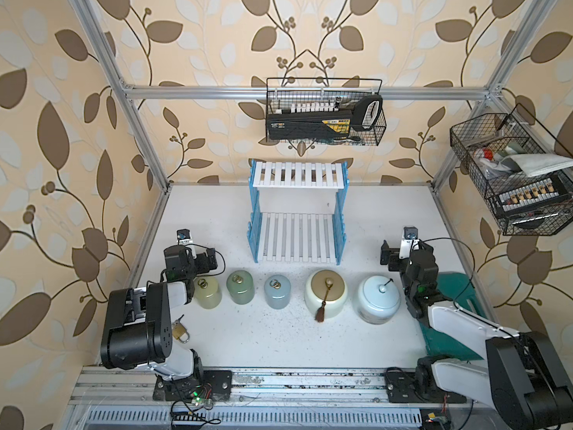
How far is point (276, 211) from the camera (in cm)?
111.9
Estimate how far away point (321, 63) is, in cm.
88.0
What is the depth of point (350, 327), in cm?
85.6
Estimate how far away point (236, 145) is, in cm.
112.1
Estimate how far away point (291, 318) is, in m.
0.875
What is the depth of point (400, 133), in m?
1.060
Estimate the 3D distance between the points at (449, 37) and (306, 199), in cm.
68.6
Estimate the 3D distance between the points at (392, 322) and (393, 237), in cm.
32.4
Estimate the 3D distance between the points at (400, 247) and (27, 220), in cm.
89.2
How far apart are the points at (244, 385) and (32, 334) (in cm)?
50.5
